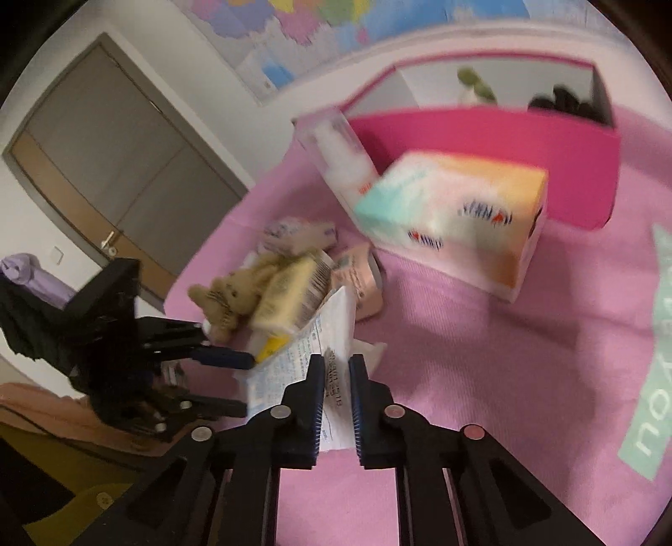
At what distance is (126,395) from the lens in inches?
5.52

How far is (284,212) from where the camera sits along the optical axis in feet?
1.198

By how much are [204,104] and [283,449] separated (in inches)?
51.93

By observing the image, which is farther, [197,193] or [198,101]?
[197,193]

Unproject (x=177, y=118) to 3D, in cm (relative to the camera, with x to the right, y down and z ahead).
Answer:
(-86.0, -94.8, 94.1)

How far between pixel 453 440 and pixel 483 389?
74mm

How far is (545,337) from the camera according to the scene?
0.116 meters

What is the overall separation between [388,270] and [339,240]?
0.077m

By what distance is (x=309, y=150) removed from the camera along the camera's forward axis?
18.7cm

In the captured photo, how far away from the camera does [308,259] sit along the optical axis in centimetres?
20.4

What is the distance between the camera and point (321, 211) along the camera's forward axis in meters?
0.311

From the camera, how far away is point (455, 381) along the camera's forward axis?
136 millimetres

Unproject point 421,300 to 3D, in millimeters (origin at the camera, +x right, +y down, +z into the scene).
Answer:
(59, 3, 177)

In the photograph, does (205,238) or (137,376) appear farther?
(205,238)

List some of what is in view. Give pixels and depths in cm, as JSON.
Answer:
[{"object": "open pink cardboard box", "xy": [483, 139], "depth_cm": 13.7}]

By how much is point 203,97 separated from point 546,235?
49.58 inches

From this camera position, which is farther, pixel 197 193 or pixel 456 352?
pixel 197 193

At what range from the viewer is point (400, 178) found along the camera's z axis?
0.173m
